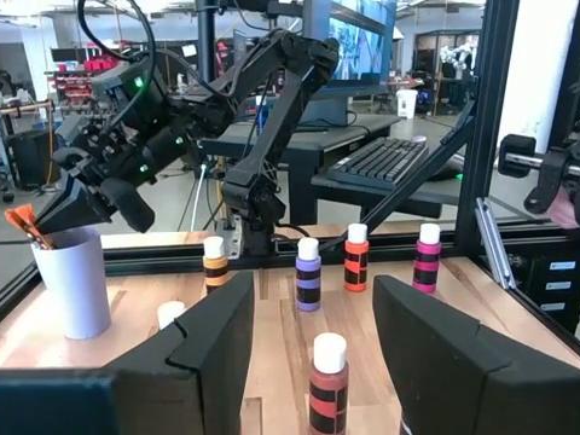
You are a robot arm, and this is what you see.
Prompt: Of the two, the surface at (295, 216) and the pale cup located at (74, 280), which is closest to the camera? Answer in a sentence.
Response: Of the two, the surface at (295, 216) and the pale cup located at (74, 280), the one nearest the camera is the pale cup located at (74, 280).

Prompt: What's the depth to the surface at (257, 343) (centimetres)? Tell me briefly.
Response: The surface at (257, 343) is at a depth of 47.7 centimetres.

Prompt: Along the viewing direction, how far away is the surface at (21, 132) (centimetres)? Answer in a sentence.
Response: Seen from the camera, the surface at (21, 132) lies at a depth of 382.3 centimetres.

